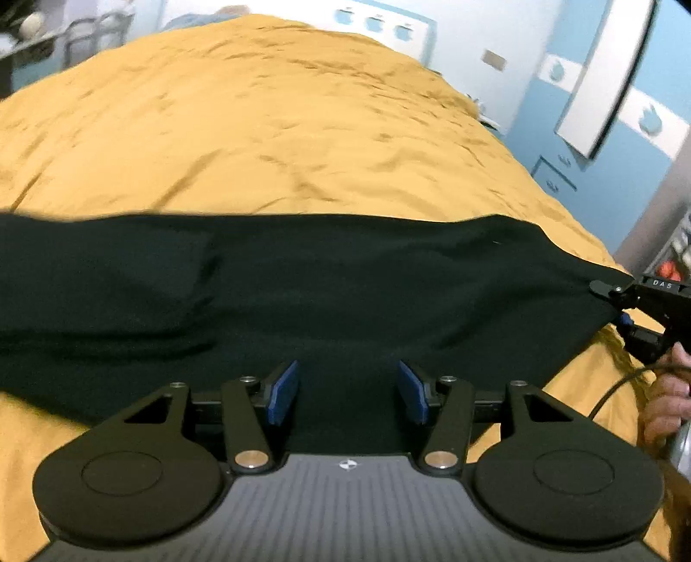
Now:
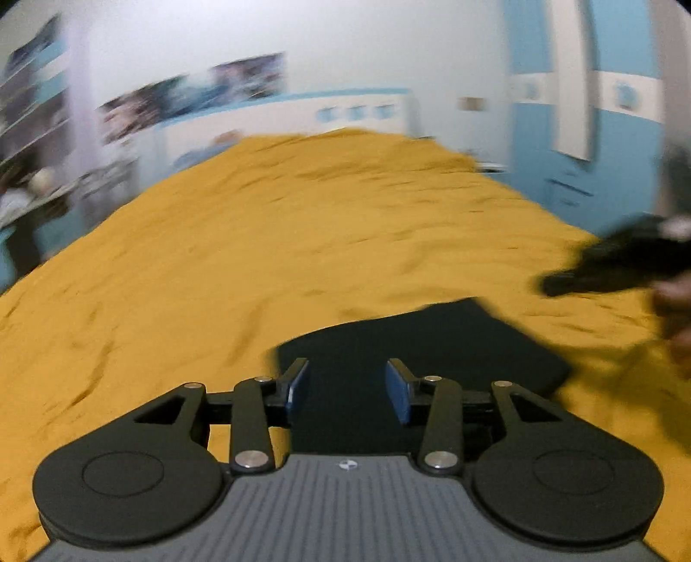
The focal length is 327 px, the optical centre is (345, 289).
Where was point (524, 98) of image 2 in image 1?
[547, 76]
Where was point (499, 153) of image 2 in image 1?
[500, 113]
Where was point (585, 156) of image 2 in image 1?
[587, 153]
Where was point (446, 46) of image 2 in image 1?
[490, 0]
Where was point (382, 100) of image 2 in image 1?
[402, 22]
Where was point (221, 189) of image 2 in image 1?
[210, 54]
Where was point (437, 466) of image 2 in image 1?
on the gripper
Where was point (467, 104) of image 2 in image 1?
[488, 58]
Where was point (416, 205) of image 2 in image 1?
[409, 120]
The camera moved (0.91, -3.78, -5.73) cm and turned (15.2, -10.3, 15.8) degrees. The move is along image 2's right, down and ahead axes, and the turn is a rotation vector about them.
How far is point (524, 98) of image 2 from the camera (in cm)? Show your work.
In image 1: (547, 76)
Lens distortion: too large to triangulate
Estimated depth ≈ 160.3 cm
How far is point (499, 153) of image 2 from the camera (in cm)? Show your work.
In image 1: (500, 113)
Lens distortion: too large to triangulate
Estimated depth ≈ 192.0 cm
